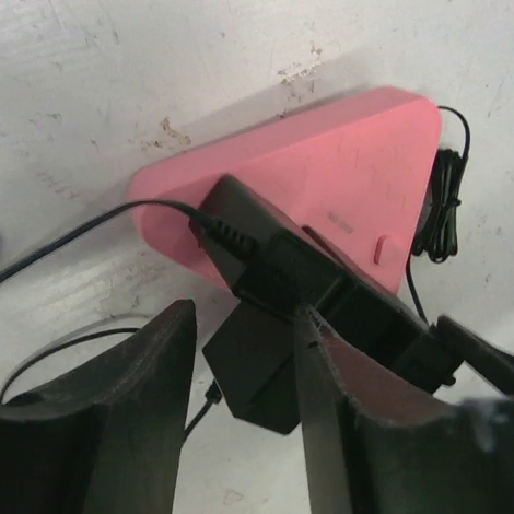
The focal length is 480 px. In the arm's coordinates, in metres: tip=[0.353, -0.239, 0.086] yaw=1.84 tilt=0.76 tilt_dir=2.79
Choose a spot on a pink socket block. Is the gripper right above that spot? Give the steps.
Pink socket block: pixel (335, 163)
Going straight down, the gripper lands at: (227, 298)
Gap right in the image ≈ 0.056 m
Gap up in the image ≈ 0.041 m
Image right, in the arm's axes = (cos(yaw), sin(yaw)) = (cos(1.84), sin(1.84)) = (-0.266, 0.964)
Image up, in the arm's axes = (-sin(yaw), cos(yaw)) = (-0.964, -0.266)
Move = gap right × image right + gap up × image up = 0.056 × (-0.266, 0.964) + 0.041 × (-0.964, -0.266) = (-0.054, 0.043) m
New position = tip + move = (0.353, -0.239) + (-0.054, 0.043) = (0.299, -0.196) m
Length of the move = √((-0.054)² + 0.043²) = 0.069 m
Lined up (within 0.02 m)? 0.069 ≥ 0.02, so no
